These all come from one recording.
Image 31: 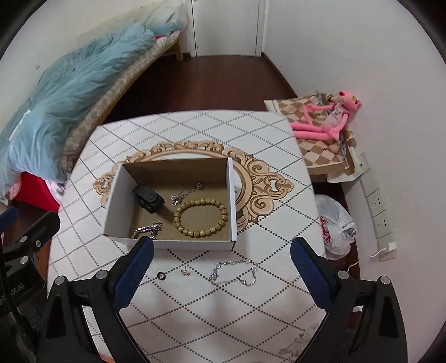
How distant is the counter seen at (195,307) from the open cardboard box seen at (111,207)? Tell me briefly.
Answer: I get 18.9 centimetres.
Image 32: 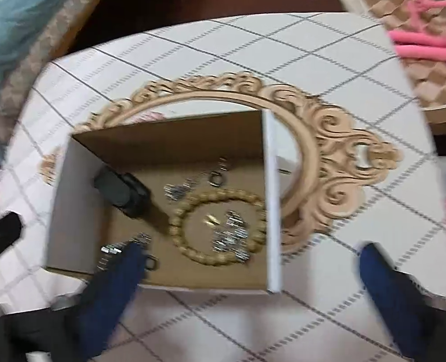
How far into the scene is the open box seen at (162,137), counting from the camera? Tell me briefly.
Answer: The depth is 21.9 centimetres.
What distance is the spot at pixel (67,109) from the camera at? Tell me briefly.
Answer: Close to 34.0 centimetres.
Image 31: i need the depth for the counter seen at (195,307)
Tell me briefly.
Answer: 20.4 centimetres or so.
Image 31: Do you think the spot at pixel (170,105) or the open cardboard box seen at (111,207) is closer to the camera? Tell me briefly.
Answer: Closer: the open cardboard box seen at (111,207)
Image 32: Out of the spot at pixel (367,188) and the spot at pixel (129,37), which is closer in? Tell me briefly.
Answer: I'd say the spot at pixel (367,188).
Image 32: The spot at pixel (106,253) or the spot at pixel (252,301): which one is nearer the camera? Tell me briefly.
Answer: The spot at pixel (252,301) is closer.
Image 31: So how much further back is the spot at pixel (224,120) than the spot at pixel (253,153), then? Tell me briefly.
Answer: The gap is 5.1 centimetres.
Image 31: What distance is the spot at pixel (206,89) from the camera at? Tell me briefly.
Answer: About 126.4 centimetres from the camera.
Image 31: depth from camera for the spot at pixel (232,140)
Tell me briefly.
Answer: Roughly 35.4 centimetres.
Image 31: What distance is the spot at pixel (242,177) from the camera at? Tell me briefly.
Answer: It's about 31.0 centimetres away.
